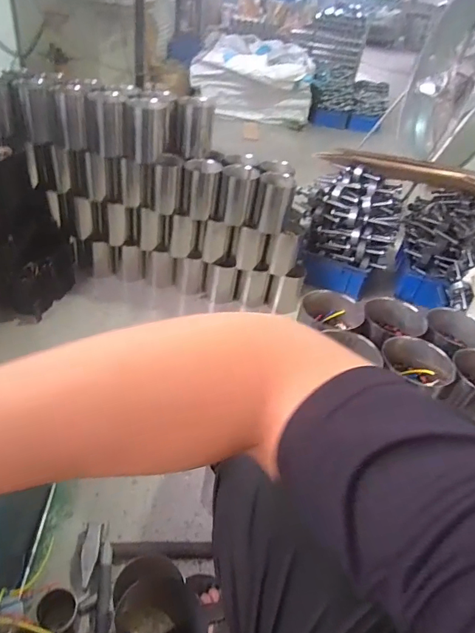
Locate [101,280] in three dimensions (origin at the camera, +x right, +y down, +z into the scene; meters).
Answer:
(-0.515, -0.135, 1.554)

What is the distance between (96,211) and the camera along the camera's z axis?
1.436m

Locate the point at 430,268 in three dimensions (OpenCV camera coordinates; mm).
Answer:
(741, -185, 1690)

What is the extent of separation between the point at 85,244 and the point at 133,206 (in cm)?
25.1

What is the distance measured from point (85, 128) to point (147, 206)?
0.969 ft

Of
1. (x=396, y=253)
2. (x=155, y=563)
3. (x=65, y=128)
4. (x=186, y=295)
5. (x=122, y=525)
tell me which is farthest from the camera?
(x=396, y=253)

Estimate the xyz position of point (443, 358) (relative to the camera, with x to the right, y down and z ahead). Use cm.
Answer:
(36.2, 7.5, 77.3)

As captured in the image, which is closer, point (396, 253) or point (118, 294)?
point (118, 294)

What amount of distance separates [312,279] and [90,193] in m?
0.912

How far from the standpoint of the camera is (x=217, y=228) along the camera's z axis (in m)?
1.431

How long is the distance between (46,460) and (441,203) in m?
1.754

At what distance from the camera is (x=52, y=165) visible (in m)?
1.378

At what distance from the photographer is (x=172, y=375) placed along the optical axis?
254 mm

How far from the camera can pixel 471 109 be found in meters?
1.851

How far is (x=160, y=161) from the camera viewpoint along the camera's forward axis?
1.313m

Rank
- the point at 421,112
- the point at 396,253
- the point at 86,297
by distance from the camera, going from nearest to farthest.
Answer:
the point at 86,297 < the point at 396,253 < the point at 421,112

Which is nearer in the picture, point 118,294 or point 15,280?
point 15,280

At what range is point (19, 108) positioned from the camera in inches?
50.13

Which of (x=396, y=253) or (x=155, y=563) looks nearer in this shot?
(x=155, y=563)

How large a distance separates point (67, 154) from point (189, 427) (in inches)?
53.04

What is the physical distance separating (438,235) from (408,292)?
0.237 meters

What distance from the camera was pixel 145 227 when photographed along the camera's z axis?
146.1 cm

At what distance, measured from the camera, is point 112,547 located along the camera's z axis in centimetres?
83.0
